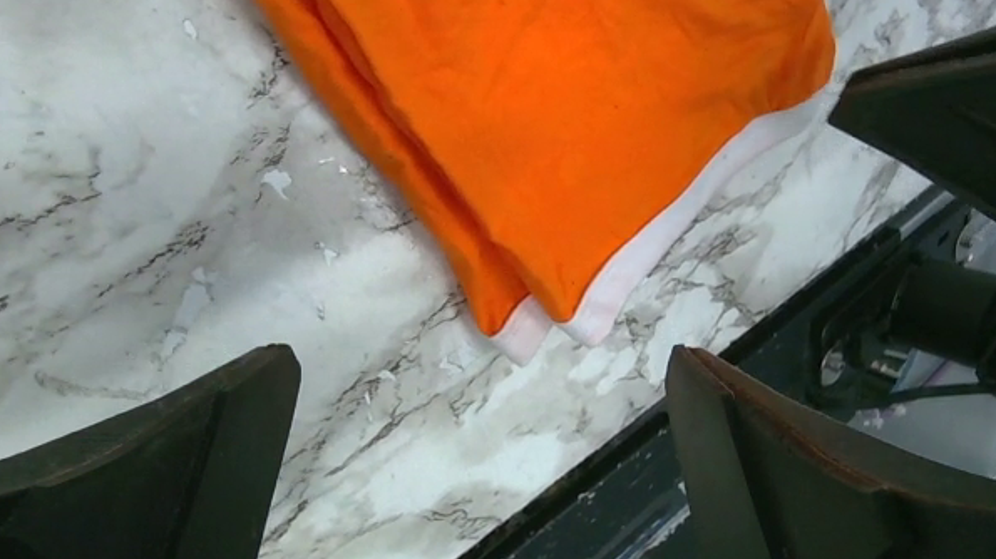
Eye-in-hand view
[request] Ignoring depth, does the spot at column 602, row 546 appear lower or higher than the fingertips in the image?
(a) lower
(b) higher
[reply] (a)
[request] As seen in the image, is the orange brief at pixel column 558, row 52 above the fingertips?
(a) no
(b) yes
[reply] (b)
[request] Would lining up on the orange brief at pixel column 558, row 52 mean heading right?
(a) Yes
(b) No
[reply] (a)
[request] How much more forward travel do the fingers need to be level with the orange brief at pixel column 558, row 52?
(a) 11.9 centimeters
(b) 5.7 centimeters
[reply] (a)
